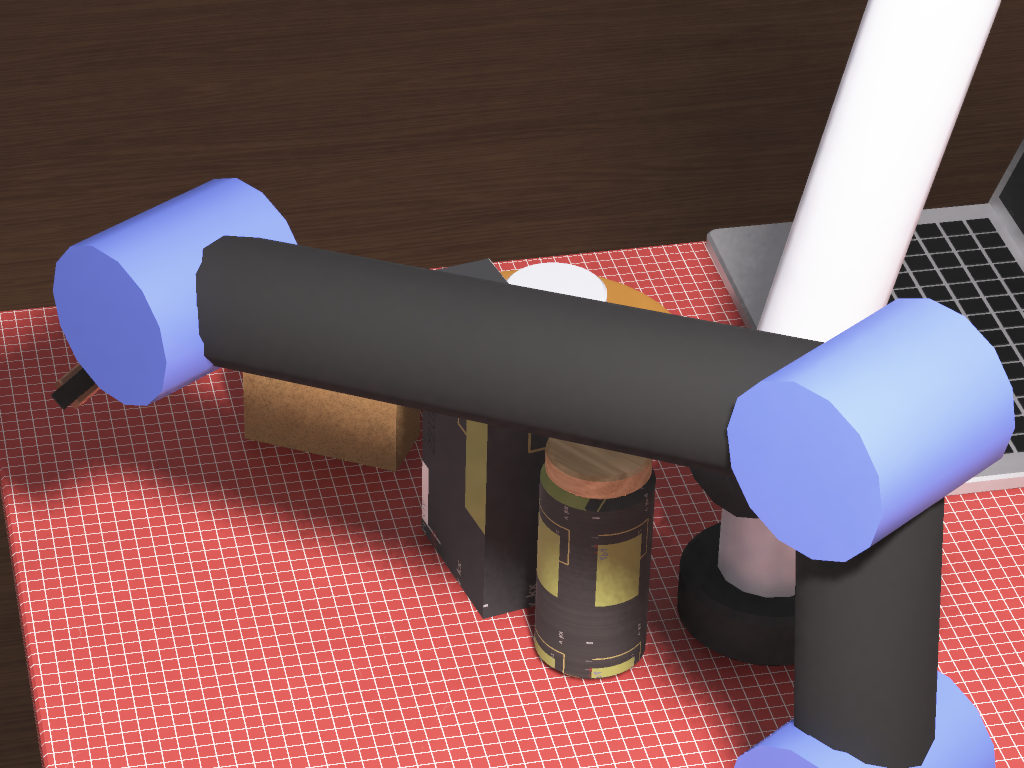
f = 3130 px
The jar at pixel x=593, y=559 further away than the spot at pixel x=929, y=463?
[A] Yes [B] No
A
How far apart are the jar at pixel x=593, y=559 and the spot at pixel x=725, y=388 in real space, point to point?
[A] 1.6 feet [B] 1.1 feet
B
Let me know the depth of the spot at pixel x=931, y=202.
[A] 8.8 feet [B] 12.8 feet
B
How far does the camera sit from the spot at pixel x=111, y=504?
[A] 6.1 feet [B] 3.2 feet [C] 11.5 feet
A
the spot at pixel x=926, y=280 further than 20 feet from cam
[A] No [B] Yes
A
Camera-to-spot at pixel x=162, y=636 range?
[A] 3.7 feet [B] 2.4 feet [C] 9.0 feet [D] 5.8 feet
D
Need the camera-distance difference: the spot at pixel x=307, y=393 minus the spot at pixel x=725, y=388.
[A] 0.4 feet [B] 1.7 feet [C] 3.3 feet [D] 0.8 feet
B
